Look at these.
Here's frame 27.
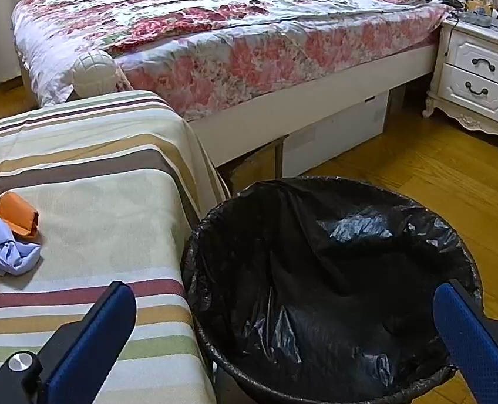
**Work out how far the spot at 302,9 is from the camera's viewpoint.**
about 972 millimeters

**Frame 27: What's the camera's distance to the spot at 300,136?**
about 1225 millimeters

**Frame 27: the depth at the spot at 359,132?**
about 1464 millimeters

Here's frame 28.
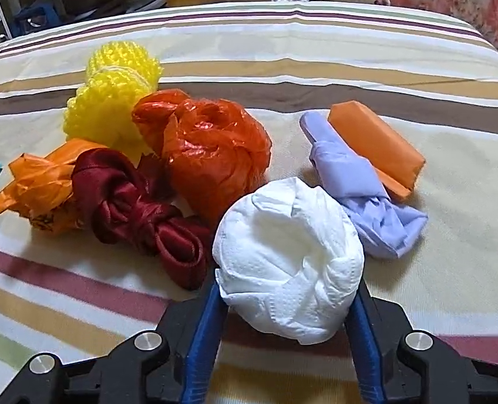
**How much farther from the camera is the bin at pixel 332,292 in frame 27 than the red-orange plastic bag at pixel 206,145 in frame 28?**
267 millimeters

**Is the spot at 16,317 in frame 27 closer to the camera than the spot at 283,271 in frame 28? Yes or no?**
no

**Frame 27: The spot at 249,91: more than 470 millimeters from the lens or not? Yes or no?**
yes

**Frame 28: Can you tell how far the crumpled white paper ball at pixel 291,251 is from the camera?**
about 101 millimeters

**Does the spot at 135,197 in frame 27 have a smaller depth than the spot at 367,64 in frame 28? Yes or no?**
no

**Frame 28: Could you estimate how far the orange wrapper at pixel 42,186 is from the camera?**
about 137 millimeters

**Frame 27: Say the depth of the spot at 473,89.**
about 1435 millimeters

